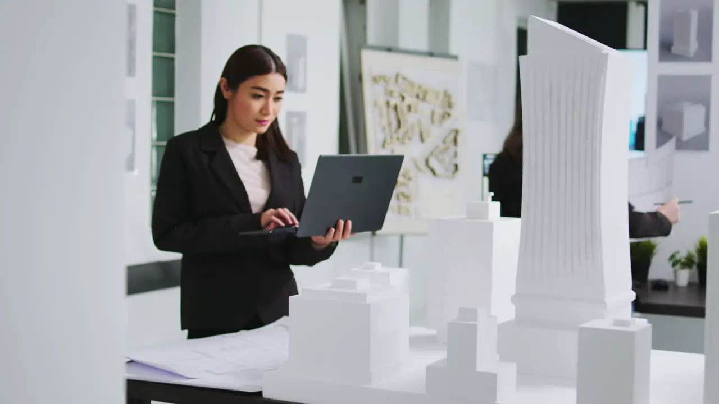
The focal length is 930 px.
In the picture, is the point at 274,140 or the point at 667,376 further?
the point at 274,140

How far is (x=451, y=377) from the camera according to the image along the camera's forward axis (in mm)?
1427

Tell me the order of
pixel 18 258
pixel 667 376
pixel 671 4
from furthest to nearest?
pixel 671 4 → pixel 667 376 → pixel 18 258

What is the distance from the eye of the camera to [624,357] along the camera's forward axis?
135 centimetres

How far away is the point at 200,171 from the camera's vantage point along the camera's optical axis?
8.43 ft

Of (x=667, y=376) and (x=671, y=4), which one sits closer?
(x=667, y=376)

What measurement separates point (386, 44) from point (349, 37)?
31 centimetres

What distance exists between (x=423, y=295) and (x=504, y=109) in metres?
1.97

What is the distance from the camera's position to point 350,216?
2238 millimetres

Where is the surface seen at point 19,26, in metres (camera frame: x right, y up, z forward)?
(-0.32, 0.16, 0.86)

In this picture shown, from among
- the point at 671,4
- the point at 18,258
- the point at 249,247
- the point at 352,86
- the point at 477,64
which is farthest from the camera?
the point at 477,64

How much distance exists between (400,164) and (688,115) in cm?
302

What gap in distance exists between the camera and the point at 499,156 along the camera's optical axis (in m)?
3.38

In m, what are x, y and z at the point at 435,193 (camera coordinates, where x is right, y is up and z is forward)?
(0.55, 0.06, 6.65)

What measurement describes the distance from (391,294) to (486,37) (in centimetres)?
654

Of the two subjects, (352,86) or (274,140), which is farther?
(352,86)

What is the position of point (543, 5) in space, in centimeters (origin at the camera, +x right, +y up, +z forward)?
(173, 184, 869)

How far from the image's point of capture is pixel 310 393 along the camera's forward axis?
1.57m

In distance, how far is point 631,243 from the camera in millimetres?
4719

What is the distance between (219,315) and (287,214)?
36cm

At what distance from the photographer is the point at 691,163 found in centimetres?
486

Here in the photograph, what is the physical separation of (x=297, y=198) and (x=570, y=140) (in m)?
1.17

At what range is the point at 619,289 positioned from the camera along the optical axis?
179 cm
